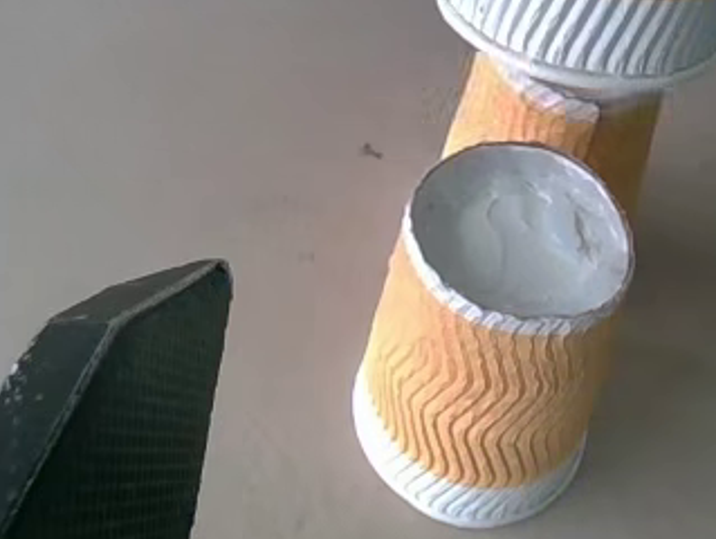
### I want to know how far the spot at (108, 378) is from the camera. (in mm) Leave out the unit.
74

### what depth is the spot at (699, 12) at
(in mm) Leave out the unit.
179

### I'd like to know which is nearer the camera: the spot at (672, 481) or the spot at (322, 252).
spot at (672, 481)

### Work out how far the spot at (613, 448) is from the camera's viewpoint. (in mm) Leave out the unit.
247

